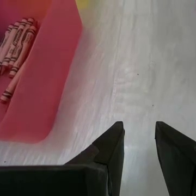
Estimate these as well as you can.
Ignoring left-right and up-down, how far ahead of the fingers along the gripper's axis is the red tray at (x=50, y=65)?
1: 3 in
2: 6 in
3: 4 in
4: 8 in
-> 1
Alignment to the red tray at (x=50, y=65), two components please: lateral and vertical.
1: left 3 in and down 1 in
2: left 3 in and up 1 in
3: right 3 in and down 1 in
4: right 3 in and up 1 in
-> 2
